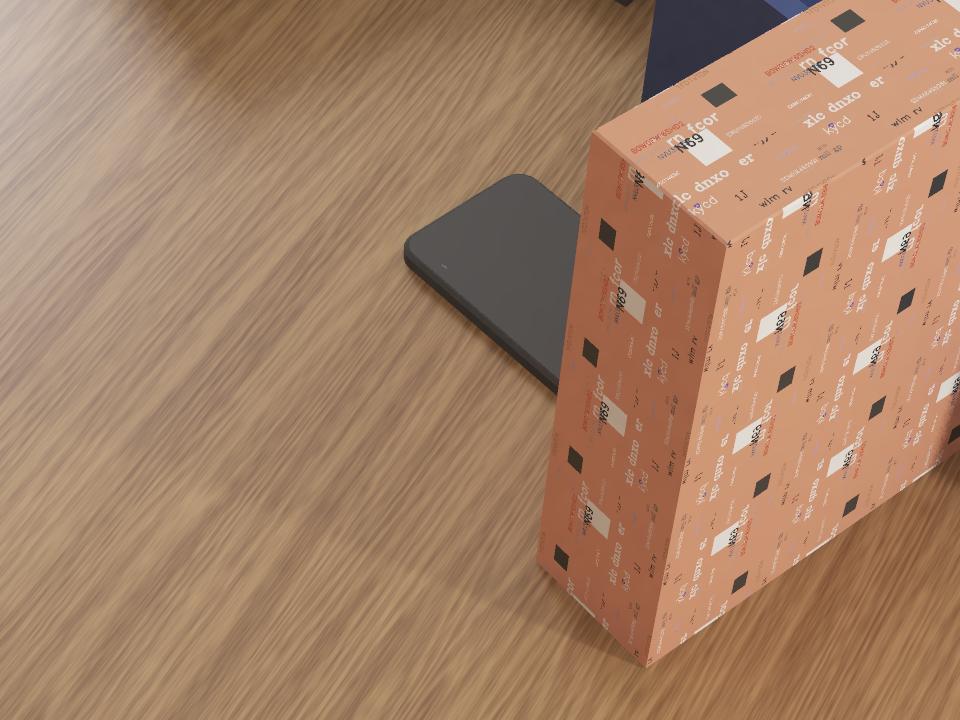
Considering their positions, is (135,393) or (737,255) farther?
(135,393)

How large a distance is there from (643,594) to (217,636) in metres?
0.152

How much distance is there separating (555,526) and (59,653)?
0.589 feet

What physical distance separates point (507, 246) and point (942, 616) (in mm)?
229

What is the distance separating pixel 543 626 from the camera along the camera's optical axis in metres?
0.980

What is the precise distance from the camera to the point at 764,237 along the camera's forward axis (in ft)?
2.678

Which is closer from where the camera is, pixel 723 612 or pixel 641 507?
pixel 641 507

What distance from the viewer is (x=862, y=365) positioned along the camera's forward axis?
928mm

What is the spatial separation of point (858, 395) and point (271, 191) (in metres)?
0.284

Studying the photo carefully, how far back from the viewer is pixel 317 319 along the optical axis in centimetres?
106.8

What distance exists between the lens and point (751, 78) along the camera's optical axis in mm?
849

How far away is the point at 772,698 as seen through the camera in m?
0.966

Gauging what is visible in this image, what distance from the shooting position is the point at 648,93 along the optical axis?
1.113 m

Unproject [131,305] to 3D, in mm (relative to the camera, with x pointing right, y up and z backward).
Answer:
(-135, 21, -1066)

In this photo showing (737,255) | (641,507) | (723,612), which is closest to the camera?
(737,255)

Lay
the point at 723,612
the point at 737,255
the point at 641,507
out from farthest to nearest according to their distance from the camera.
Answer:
the point at 723,612, the point at 641,507, the point at 737,255

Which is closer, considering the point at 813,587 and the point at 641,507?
the point at 641,507

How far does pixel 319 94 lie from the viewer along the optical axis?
1.149 meters

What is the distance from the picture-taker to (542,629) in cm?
97.9

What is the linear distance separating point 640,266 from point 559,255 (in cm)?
24.1

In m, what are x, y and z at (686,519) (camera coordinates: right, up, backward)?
(0.068, -0.053, -0.911)

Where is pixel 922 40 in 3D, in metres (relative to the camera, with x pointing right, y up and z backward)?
(0.140, 0.101, -0.866)

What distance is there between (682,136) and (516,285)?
0.823ft
